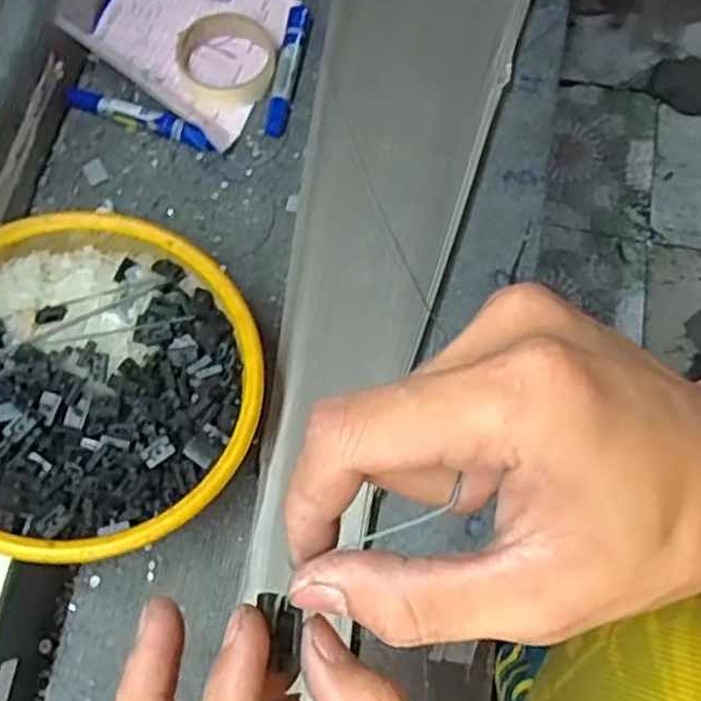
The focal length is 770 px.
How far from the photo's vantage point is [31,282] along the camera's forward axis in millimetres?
526

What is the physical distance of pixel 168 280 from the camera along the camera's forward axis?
54.5cm

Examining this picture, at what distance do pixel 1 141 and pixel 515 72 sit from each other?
1.421 feet

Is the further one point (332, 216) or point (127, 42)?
point (127, 42)

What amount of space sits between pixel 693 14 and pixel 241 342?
189.2cm

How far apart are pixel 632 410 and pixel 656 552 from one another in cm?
3.5

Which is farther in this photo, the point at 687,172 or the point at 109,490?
the point at 687,172

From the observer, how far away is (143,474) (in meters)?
0.49

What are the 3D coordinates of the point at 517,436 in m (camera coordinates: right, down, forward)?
(0.035, 0.018, 0.164)

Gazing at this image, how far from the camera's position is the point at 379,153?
0.64 m

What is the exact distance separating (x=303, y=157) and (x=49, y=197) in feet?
0.69

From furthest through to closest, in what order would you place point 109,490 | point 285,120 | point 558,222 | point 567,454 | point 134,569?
point 558,222 > point 285,120 > point 134,569 > point 109,490 > point 567,454

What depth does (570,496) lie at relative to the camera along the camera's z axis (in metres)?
0.17

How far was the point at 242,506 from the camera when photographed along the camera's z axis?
54.8cm

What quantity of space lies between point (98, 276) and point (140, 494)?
0.16 m

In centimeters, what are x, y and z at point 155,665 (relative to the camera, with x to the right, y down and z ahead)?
(-5.0, 8.1, 19.5)

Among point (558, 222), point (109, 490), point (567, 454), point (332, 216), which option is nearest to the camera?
point (567, 454)

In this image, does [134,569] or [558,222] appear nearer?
[134,569]

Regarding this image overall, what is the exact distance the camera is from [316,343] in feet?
1.83

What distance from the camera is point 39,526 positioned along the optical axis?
463 mm

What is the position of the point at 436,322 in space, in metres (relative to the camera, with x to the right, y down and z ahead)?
(0.068, -0.022, 0.616)

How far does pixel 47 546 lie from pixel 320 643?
0.30 meters

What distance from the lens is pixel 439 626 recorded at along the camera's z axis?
0.18 metres
